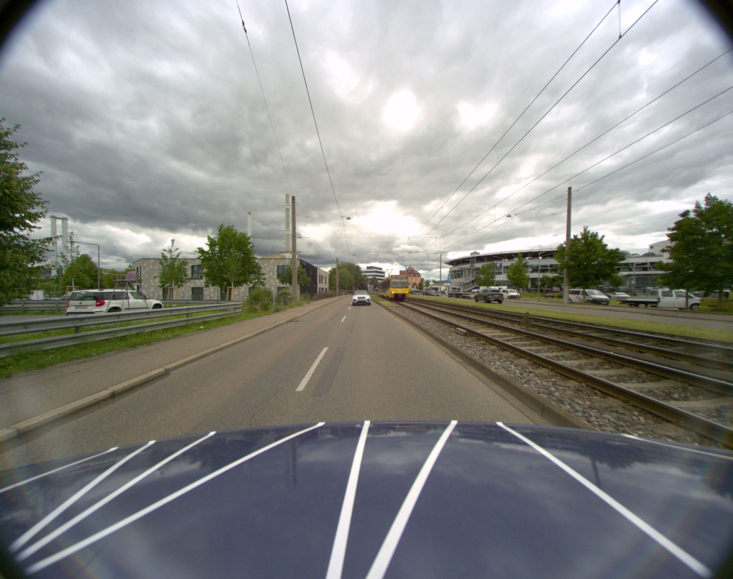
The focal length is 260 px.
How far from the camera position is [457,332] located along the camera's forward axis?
9709 millimetres

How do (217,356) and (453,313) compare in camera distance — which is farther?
(453,313)

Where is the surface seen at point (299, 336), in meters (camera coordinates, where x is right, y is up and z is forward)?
(-2.64, -1.69, 9.90)

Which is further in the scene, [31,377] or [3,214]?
[3,214]

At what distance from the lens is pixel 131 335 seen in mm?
7970

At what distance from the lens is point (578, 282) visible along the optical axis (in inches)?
1098

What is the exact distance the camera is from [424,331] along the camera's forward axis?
9597mm

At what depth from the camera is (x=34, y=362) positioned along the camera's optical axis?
5507 mm

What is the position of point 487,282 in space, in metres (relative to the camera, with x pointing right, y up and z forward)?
(24.97, 2.01, 53.61)

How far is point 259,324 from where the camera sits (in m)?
12.6

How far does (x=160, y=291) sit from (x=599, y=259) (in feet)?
205

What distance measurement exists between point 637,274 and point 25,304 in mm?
96738

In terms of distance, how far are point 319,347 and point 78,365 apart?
530 cm

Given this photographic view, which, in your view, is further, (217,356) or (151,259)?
(151,259)

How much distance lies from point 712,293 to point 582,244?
988cm

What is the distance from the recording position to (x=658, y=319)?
606 inches

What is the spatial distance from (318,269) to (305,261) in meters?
14.0

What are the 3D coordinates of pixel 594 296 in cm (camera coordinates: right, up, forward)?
(2610, -49, 2973)

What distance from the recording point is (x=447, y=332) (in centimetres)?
1031

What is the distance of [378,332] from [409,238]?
67.3 feet

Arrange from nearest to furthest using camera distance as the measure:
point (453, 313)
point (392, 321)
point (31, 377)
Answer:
point (31, 377)
point (392, 321)
point (453, 313)

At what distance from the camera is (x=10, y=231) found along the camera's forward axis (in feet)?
19.5

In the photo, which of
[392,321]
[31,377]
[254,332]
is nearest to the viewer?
[31,377]
